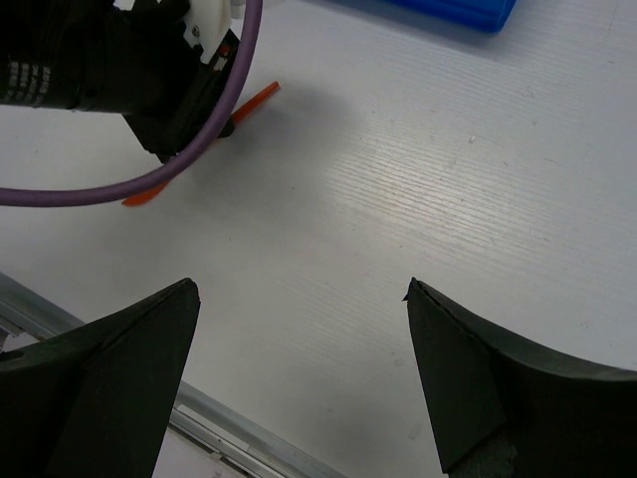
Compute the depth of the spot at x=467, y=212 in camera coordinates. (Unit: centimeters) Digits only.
30.3
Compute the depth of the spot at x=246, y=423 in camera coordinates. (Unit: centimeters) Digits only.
32.8
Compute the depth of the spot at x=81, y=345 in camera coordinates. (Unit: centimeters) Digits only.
8.3
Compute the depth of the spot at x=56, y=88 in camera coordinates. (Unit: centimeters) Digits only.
19.4
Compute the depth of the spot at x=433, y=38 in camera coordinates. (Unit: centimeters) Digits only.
32.3
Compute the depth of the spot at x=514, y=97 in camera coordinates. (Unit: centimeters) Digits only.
30.3
